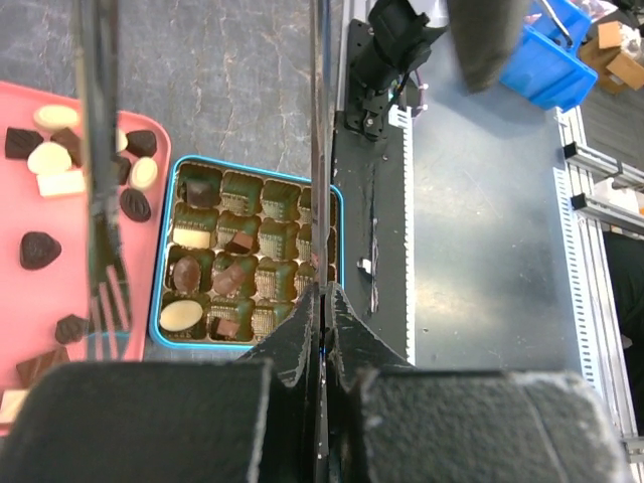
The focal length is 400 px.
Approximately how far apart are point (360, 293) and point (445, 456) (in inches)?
18.31

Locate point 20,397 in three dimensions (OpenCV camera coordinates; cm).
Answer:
(-24.4, 12.3, 31.0)

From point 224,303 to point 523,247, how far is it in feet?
1.643

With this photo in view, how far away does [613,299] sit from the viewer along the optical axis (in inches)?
28.63

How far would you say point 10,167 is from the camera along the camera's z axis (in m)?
0.360

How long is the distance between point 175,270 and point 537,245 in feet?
1.910

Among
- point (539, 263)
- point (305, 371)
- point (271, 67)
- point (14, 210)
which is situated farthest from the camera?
point (539, 263)

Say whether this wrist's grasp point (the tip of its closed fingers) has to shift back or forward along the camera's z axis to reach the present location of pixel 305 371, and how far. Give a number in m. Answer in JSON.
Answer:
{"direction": "back", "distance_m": 0.077}

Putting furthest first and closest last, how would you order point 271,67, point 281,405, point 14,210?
point 271,67 → point 14,210 → point 281,405

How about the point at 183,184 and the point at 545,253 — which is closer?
the point at 183,184

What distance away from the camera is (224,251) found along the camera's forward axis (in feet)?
1.333

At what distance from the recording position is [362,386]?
3.4 cm

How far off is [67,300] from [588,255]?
810mm

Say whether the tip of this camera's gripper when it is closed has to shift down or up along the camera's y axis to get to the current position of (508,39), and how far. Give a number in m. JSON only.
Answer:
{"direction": "up", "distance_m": 0.060}

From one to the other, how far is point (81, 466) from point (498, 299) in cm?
63.3

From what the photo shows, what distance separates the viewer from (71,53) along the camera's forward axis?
415mm

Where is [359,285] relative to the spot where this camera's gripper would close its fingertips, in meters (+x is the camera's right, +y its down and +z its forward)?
(0.041, 0.034, 0.344)

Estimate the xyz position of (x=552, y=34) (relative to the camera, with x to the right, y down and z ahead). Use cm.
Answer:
(43.7, -40.4, 75.6)

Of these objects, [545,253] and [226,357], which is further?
[545,253]

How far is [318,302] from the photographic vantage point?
122mm

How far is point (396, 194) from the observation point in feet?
1.838

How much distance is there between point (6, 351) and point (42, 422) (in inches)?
15.35

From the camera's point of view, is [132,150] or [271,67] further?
[271,67]

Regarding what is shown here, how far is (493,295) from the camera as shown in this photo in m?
0.591

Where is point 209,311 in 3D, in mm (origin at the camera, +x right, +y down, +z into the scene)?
(-116, 67, 388)

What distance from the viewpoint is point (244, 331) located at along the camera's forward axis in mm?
399

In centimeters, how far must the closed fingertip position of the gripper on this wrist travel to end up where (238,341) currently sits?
24.4
